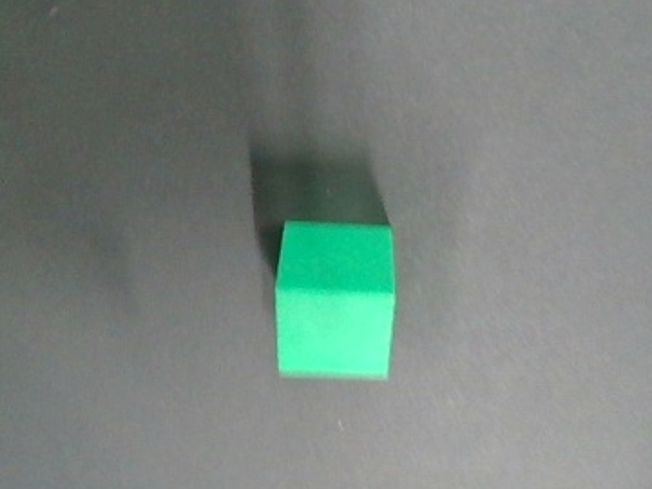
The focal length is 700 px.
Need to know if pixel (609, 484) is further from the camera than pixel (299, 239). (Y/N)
Y
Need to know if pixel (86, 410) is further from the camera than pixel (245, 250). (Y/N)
Y
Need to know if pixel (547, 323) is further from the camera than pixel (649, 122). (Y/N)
Y
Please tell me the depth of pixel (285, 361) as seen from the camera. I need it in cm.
about 21.7 cm
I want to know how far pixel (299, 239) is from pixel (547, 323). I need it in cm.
about 9.8 cm
